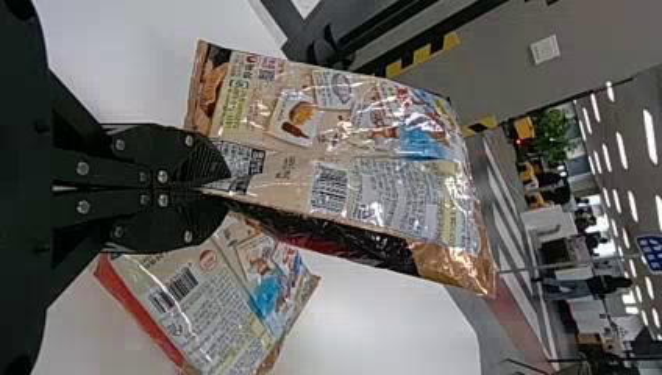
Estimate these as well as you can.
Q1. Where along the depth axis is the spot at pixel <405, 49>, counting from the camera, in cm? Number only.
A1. 127

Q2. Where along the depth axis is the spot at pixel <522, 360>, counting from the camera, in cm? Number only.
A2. 435

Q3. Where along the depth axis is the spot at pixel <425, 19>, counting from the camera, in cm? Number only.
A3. 207

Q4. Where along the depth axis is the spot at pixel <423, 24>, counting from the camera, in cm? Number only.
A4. 208

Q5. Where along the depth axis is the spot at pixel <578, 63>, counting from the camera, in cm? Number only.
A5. 183

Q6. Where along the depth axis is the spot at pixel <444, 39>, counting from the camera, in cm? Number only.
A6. 192

